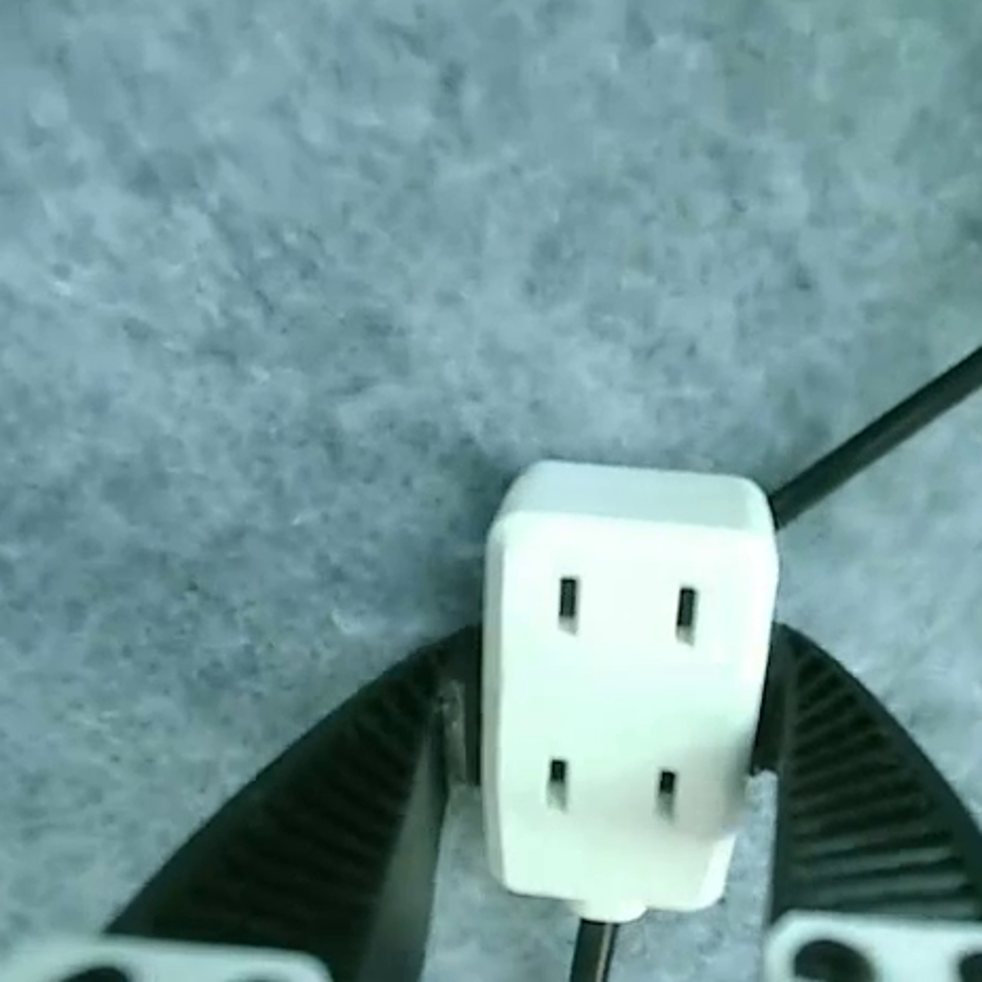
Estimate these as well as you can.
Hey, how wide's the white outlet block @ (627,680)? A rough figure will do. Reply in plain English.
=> The breadth of the white outlet block @ (627,680) is about 30 mm.
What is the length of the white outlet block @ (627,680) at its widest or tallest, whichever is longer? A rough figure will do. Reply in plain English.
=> The longest side of the white outlet block @ (627,680) is approximately 55 mm.
